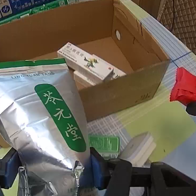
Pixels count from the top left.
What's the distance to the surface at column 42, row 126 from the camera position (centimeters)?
Maybe 12.1 centimeters.

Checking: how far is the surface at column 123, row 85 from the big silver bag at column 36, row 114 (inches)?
Somewhere around 8.5 inches.

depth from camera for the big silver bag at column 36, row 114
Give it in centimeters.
Approximately 12.5 centimeters.

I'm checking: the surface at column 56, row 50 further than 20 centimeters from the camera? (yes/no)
Yes

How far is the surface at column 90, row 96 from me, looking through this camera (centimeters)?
Somewhere near 30.7 centimeters.

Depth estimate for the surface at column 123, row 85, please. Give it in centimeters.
I'd estimate 32.3 centimeters.

